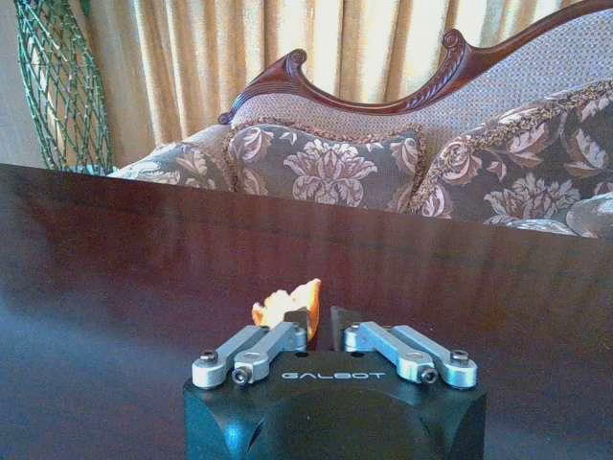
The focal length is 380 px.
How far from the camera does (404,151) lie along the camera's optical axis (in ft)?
4.214

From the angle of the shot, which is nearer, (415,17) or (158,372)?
(158,372)

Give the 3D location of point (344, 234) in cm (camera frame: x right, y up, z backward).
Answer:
(3.8, -0.2, -33.9)

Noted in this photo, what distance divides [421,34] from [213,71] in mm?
1119

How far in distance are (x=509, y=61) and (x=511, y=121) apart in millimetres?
278

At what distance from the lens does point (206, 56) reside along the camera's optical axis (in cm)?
206.1

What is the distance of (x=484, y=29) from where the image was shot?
1648 mm

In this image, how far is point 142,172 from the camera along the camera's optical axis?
1.095m

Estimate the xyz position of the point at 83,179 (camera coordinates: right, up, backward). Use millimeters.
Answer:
(-265, 64, -451)

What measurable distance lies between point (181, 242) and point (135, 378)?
14.1cm

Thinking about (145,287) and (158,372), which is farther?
(145,287)

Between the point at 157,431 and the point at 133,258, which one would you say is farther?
the point at 133,258

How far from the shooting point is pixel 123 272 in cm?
28.4

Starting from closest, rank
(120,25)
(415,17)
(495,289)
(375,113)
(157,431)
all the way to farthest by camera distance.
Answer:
(157,431), (495,289), (375,113), (415,17), (120,25)

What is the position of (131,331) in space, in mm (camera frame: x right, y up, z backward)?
(-106, -61, -232)

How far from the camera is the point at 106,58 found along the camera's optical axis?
2.204 meters

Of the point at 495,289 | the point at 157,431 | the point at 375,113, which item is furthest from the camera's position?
the point at 375,113

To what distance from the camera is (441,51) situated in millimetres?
1707

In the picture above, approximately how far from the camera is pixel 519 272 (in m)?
0.287

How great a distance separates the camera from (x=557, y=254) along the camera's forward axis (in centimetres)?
31.1

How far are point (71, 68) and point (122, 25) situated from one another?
0.725 metres

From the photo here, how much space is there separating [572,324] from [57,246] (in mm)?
391

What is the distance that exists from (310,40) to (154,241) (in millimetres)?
1877
